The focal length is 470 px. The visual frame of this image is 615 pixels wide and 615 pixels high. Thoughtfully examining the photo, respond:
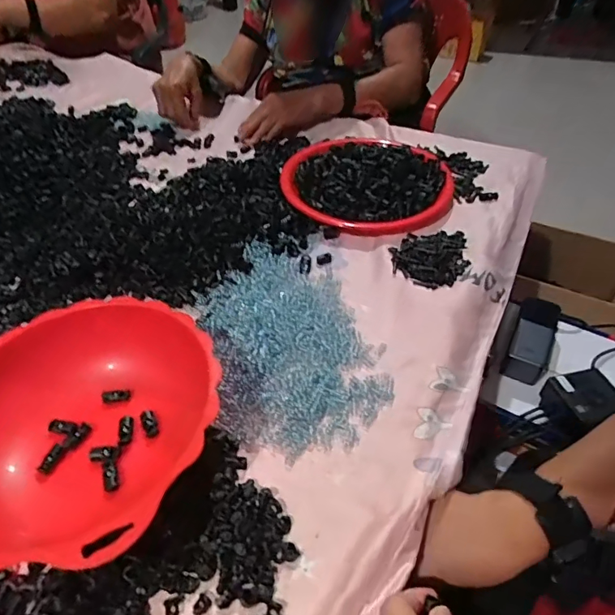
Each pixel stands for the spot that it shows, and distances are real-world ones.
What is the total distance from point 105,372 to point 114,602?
0.21 meters

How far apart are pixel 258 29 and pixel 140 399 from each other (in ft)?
3.12

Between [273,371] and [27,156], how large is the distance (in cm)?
57.2

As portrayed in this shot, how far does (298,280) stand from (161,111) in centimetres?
53.9

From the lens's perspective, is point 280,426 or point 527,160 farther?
point 527,160

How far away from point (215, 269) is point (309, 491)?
0.985 feet

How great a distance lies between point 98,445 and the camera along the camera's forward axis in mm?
441

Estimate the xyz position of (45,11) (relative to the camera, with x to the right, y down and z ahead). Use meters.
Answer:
(-0.647, -0.729, 1.146)

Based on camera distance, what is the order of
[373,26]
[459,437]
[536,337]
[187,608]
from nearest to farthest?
[187,608]
[459,437]
[536,337]
[373,26]

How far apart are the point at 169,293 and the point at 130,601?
0.33 meters

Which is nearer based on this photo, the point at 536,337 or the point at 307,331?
the point at 307,331

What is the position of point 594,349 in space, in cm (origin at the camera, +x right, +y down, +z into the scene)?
(43.7, 6.4, 71.6)

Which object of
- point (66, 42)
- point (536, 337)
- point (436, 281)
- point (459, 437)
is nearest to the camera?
point (459, 437)

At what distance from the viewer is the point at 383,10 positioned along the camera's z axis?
42.45 inches

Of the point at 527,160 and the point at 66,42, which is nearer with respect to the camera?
the point at 527,160

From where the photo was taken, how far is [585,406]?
0.59 meters

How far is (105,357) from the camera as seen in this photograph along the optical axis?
47.7 cm

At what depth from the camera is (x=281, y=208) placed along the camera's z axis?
677mm

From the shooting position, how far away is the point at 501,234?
65.6 cm

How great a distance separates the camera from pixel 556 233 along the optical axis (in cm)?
125.1

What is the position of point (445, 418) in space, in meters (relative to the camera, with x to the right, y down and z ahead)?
(0.137, 0.109, 0.464)

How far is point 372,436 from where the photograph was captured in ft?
1.47

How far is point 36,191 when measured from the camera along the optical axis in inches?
27.96
